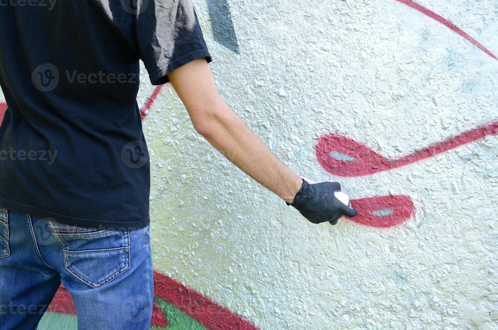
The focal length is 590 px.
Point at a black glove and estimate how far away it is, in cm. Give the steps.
Location: (321, 203)
Edges: (295, 195), (357, 213)
Apparent size = √((357 − 295)² + (213 − 195)²) = 65 px
True size ≈ 14.7 cm
Depth = focal length × true size ÷ apparent size = 590 × 14.7 ÷ 65 = 133.4 cm
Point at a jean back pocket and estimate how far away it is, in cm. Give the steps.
Location: (93, 253)
Edges: (48, 227), (128, 267)
Apparent size = √((128 − 48)² + (267 − 227)²) = 89 px
True size ≈ 18.1 cm
Depth = focal length × true size ÷ apparent size = 590 × 18.1 ÷ 89 = 120.0 cm
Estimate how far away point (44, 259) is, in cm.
122.7
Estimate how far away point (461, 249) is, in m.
1.394
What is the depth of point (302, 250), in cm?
159.2
